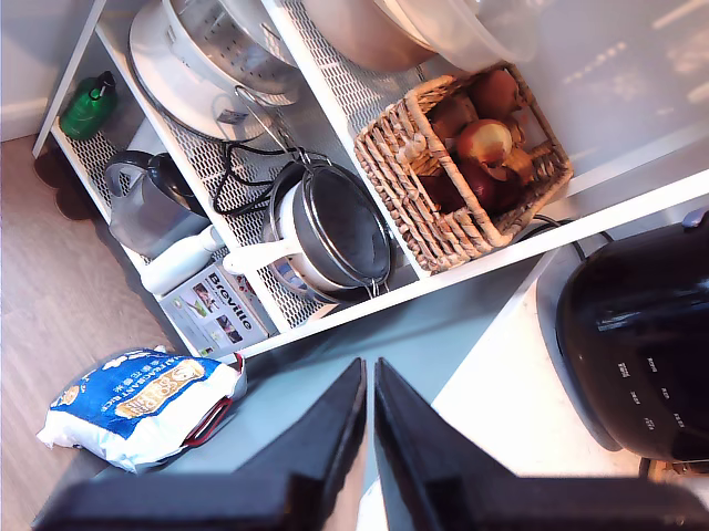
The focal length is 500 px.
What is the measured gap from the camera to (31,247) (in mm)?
1090

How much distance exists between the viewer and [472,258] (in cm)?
56.4

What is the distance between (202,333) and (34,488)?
1.372 ft

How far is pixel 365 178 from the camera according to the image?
60.2cm

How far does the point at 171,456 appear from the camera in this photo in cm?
81.4

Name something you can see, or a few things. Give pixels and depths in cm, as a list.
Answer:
- rice bag [140,405]: 90.1 cm
- counter [487,398]: 46.9 cm

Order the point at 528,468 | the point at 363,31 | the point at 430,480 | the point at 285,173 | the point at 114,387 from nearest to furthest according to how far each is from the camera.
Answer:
the point at 430,480 < the point at 528,468 < the point at 363,31 < the point at 285,173 < the point at 114,387

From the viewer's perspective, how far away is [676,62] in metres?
0.63

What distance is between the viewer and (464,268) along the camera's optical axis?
57.9cm

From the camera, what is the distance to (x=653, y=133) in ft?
2.19

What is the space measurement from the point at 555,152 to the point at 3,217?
109.4 centimetres

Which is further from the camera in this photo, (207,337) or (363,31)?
(207,337)

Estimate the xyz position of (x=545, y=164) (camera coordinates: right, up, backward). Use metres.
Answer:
(0.271, 0.150, -0.745)

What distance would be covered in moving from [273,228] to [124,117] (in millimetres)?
497

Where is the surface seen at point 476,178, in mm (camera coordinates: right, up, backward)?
(143, 108, -625)

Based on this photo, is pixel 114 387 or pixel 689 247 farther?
pixel 114 387

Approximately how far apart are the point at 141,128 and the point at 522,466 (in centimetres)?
88.0

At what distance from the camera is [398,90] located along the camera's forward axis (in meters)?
0.69
